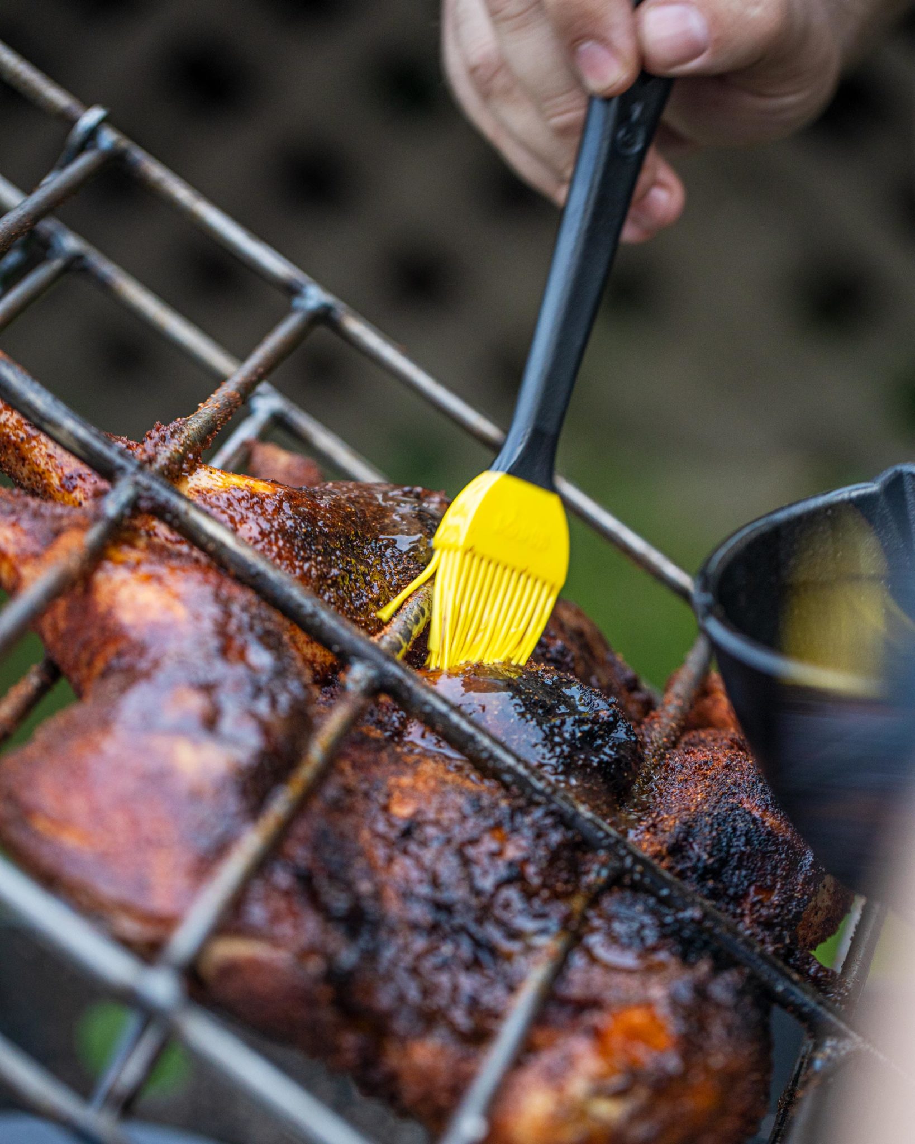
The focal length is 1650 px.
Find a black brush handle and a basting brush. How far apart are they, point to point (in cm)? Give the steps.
Black brush handle: pixel (579, 271), depth: about 47.5 cm
Basting brush: pixel (520, 490), depth: about 46.3 cm
Offset in the image plane: about 6.6 cm
Depth offset = 47.5 - 46.3 = 1.2 cm
Straight-line distance = sqrt(offset in the image plane^2 + depth offset^2) = sqrt(6.6^2 + 1.2^2) = 6.7 cm
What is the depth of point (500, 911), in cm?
38.0
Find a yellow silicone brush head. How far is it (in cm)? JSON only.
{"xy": [493, 572], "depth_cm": 45.6}
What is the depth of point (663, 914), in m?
0.39
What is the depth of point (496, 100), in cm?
62.4
